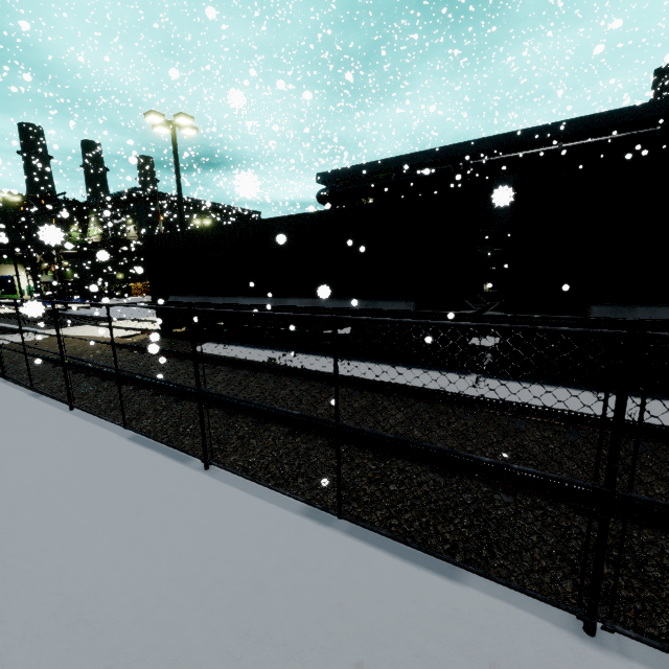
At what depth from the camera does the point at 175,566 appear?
299 cm

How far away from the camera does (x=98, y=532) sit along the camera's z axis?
341 centimetres

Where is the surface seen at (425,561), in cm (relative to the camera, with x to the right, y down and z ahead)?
(81, 202, 297)

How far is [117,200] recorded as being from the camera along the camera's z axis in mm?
47312

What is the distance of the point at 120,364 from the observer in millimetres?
9586

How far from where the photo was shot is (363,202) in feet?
89.6

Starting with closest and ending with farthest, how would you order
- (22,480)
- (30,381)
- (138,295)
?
1. (22,480)
2. (30,381)
3. (138,295)

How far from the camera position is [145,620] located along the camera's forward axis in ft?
8.29

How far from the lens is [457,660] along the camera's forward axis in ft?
7.19

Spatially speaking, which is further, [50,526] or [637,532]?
[50,526]

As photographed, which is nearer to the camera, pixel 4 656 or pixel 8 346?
pixel 4 656

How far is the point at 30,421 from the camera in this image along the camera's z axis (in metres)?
6.19

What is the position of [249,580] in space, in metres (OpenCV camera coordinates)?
(-0.72, 2.07, 2.82)

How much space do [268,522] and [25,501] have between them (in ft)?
9.67

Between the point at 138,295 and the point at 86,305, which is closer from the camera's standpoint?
the point at 86,305

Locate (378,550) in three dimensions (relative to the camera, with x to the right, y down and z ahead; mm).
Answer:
(412, 2000, 3100)

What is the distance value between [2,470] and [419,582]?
554cm

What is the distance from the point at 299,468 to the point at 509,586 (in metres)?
2.50

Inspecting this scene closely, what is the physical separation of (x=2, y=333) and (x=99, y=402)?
1563cm

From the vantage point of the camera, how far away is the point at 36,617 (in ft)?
8.40

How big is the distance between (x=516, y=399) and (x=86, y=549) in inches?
264

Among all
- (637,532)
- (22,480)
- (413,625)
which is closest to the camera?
(413,625)

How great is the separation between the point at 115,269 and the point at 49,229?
51054 millimetres
